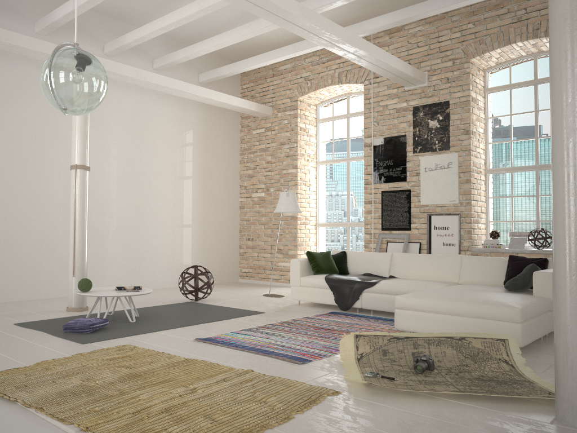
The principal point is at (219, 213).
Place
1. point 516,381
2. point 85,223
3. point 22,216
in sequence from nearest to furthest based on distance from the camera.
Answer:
1. point 516,381
2. point 85,223
3. point 22,216

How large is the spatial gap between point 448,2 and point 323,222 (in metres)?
4.73

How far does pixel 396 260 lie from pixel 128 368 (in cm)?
456

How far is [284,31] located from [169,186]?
3597 millimetres

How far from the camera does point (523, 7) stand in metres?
7.20

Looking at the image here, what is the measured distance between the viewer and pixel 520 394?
3.15 metres

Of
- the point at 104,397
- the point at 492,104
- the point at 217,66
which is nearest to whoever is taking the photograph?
the point at 104,397

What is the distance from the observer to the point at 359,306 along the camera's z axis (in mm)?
6544

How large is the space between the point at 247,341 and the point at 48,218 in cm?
441

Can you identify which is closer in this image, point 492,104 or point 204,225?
point 492,104

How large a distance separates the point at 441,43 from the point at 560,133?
591 centimetres

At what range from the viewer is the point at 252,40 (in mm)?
9754

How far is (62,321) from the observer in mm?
5761

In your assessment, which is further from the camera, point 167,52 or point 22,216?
point 167,52

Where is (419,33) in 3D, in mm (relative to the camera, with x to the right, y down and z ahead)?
(3293, -2965, 8262)

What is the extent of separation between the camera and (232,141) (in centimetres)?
1087

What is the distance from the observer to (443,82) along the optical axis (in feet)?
26.1

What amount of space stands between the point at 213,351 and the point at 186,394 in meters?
1.23

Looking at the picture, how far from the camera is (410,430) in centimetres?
264

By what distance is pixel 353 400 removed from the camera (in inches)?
122

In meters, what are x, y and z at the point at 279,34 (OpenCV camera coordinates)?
(1.13, -3.37, 9.44)

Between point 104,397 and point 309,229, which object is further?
point 309,229

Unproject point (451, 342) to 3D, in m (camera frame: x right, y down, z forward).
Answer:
(1.88, 1.04, 4.07)
